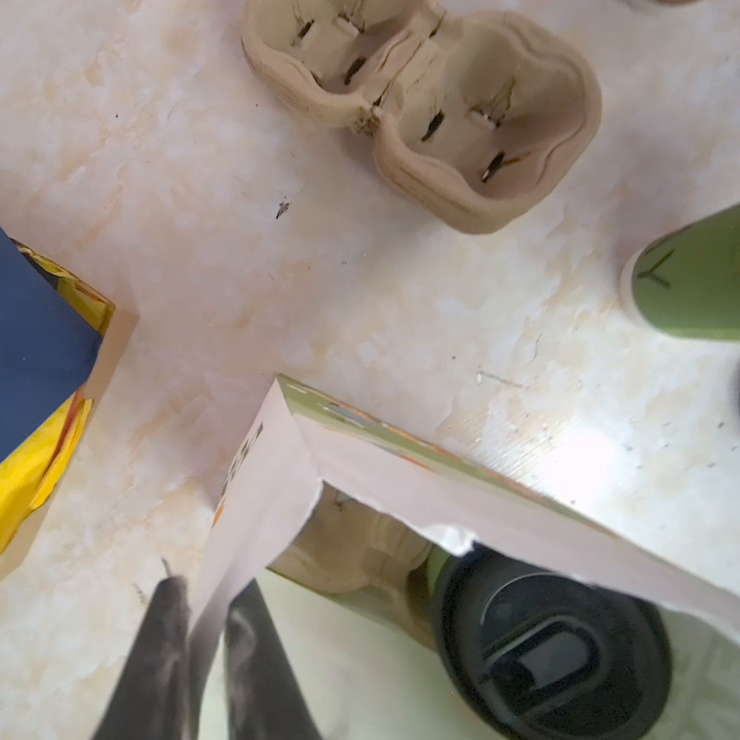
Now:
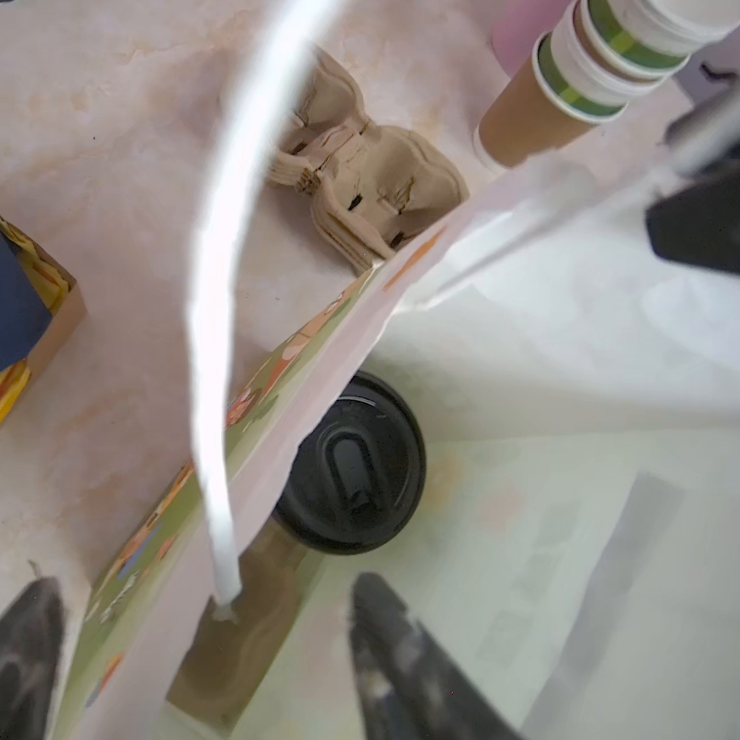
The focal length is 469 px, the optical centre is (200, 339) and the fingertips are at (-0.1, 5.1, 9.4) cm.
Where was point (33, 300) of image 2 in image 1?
[80, 326]
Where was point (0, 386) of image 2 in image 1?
[68, 413]
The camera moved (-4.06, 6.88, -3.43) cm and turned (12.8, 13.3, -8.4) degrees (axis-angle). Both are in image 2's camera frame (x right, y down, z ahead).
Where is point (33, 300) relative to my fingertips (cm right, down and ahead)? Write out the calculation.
Same point in image 1: (80, 326)
Lens distortion: small
Corrected for the turn = (80, 326) rotated by (-12.8, -13.3, 8.4) degrees = (-53, 408)
Shift in y = 408 − 300 = 108 px
Pixels from centre = 408 − 339 = 69 px
Depth = (focal length × move down − pixels from centre × move ahead) ÷ shift = (469 × 6.88 − 69 × (-3.43)) ÷ 108 = (3226.72 − (-236.67)) ÷ 108 = 3463.39 ÷ 108 = 32.1 cm
Right of the camera ≈ -11.5 cm
Down from the camera ≈ -2.5 cm
From the fingertips = (right, down, depth) − fingertips = (-11.5, -2.5, 32.1) − (-0.1, 5.1, 9.4) = (-11.4, -7.6, 22.7) cm
Between the fingers? no
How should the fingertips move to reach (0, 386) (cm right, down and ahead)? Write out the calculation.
Same point in image 1: (68, 413)
Lens distortion: small
Corrected for the turn = (68, 413) rotated by (-12.8, -13.3, 8.4) degrees = (-93, 508)
Shift in y = 508 − 386 = 122 px
Pixels from centre = 508 − 339 = 169 px
Depth = (focal length × move down − pixels from centre × move ahead) ÷ shift = (469 × 6.88 − 169 × (-3.43)) ÷ 122 = (3226.72 − (-579.67)) ÷ 122 = 3806.39 ÷ 122 = 31.2 cm
Right of the camera ≈ -13.4 cm
Down from the camera ≈ 2.9 cm
From the fingertips = (right, down, depth) − fingertips = (-13.4, 2.9, 31.2) − (-0.1, 5.1, 9.4) = (-13.3, -2.2, 21.8) cm
Between the fingers? no
